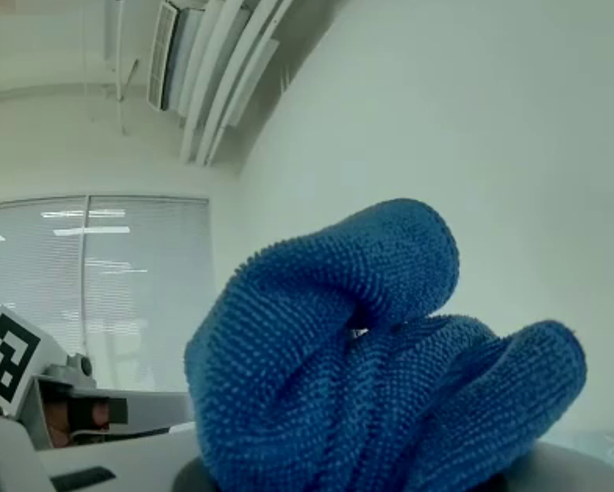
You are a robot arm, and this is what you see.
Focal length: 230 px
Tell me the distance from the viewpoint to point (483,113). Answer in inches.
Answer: Approx. 18.2 inches
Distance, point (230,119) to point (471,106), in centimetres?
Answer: Approx. 178.2 centimetres
